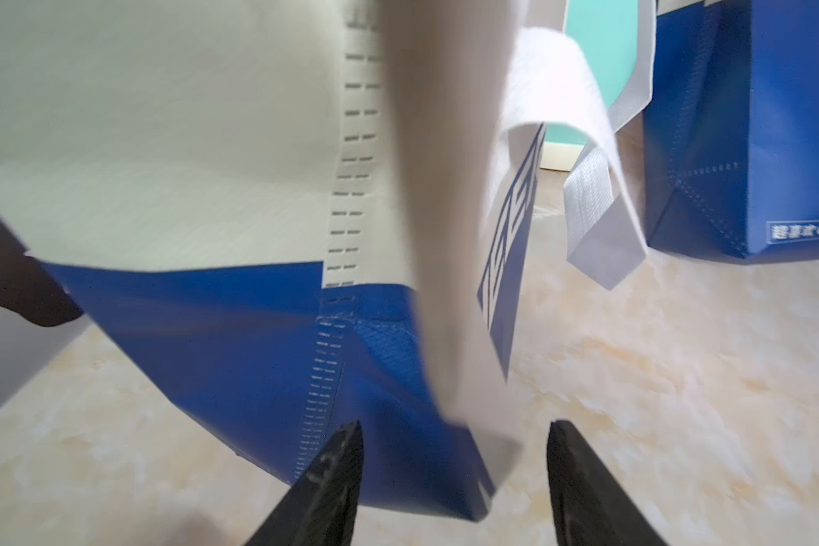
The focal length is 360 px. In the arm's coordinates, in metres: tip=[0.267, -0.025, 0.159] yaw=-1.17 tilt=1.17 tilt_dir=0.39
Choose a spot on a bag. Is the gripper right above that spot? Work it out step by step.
Bag: at (803, 115)
Going straight down, the gripper lands at: (439, 510)
Offset right in the picture ≈ 0.212 m
Offset up in the picture ≈ 0.170 m
Picture right, in the arm's axes = (cos(yaw), sin(yaw)) = (cos(-1.17), sin(-1.17)) = (0.390, -0.921)
Picture up, in the arm's axes = (-sin(yaw), cos(yaw)) = (0.921, 0.390)
Move = offset right × picture right + offset up × picture up = 0.212 × (0.390, -0.921) + 0.170 × (0.921, 0.390) = (0.239, -0.129) m
Goal = tip + move = (0.267, -0.025) + (0.239, -0.129) = (0.506, -0.154) m
Distance to move = √(0.239² + (-0.129)²) = 0.272 m
Lined up (within 0.02 m)? 0.272 ≥ 0.02, so no
